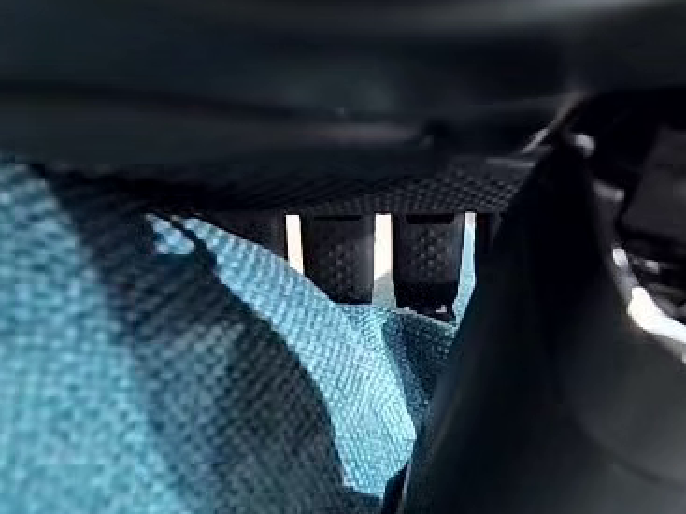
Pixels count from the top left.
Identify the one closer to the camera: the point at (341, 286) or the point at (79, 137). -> the point at (79, 137)
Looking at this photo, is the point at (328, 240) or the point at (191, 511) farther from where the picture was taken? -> the point at (328, 240)
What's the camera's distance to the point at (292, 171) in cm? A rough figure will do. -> approximately 7 centimeters
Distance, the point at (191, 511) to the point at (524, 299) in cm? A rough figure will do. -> approximately 5 centimeters
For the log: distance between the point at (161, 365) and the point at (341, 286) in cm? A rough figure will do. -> approximately 7 centimeters
